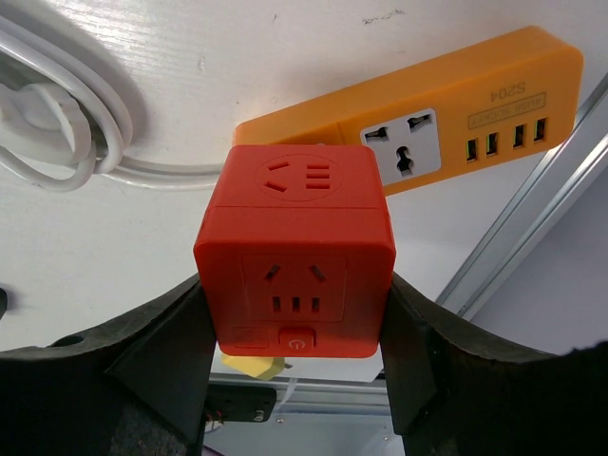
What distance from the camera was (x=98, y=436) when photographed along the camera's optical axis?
6.7 centimetres

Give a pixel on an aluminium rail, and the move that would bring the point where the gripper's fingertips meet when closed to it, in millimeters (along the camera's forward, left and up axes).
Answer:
[519, 222], offset (116, -154, 21)

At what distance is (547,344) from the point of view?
0.29 meters

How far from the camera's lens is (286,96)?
184 mm

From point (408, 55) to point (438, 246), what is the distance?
5.47 inches

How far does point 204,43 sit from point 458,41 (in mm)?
116

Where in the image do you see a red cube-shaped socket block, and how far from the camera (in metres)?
(296, 249), 0.107 metres

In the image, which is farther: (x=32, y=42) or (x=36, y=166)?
(x=36, y=166)

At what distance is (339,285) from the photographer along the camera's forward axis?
0.375 feet

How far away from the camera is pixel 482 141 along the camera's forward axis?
0.17 meters

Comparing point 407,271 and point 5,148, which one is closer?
point 5,148

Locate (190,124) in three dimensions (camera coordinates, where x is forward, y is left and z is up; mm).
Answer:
(191, 62, 52)

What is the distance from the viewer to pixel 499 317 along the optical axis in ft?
1.14

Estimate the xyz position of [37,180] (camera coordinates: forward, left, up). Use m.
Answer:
(0.163, 0.121, 0.020)

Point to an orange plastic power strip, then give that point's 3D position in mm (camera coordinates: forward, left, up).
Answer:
(455,123), at (164, -64, 45)

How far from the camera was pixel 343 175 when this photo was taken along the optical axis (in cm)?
13.1

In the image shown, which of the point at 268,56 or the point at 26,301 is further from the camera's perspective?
the point at 26,301

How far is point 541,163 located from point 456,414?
0.21 meters

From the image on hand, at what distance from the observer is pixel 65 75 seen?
151 mm

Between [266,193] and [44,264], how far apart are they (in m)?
0.21
